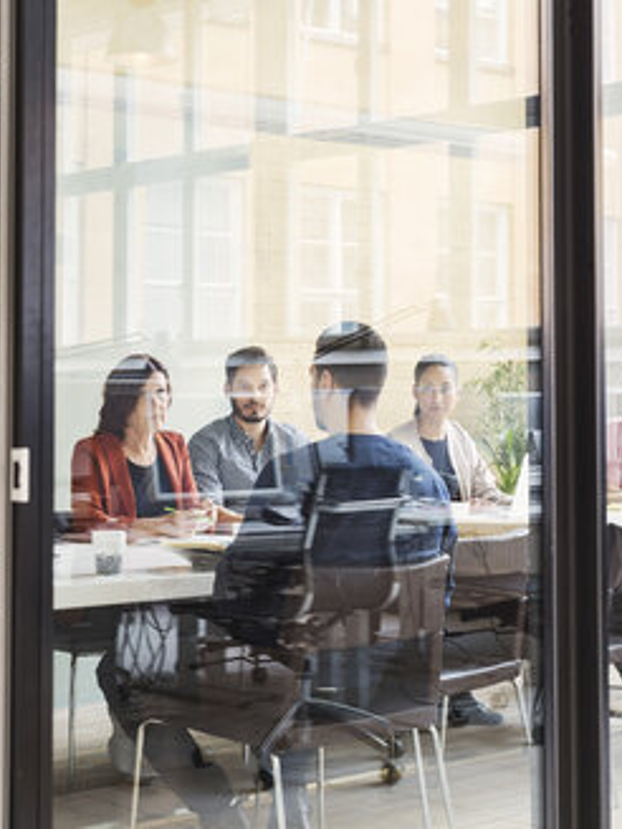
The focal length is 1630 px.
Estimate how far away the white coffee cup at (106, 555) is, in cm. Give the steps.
Opposite edges: (108, 529), (108, 575)
Physical size ≈ 8.2 cm
Apparent size = 575 − 529 = 46 px
Depth = focal length × physical size ÷ apparent size = 1630 × 8.2 ÷ 46 = 290.6 cm
